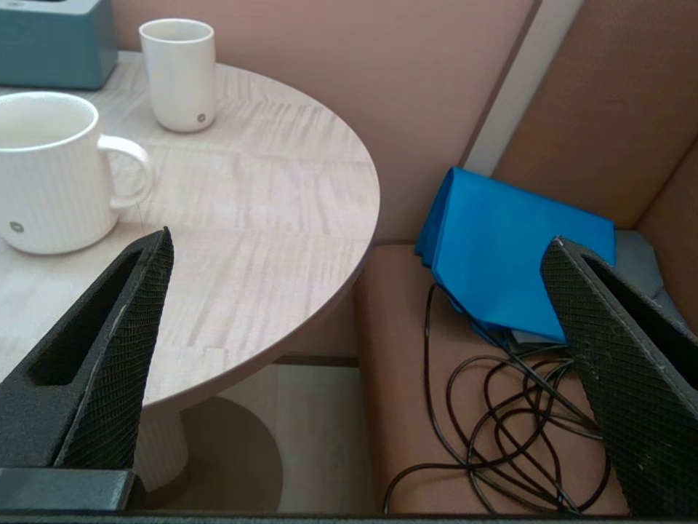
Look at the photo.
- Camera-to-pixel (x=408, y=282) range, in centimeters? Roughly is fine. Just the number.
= 78
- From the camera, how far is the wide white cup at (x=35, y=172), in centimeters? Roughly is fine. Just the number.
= 30
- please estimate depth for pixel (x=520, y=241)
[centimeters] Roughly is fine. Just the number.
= 72
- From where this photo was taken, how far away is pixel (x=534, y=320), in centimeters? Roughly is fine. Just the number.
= 68
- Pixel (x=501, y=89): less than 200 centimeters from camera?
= Yes.
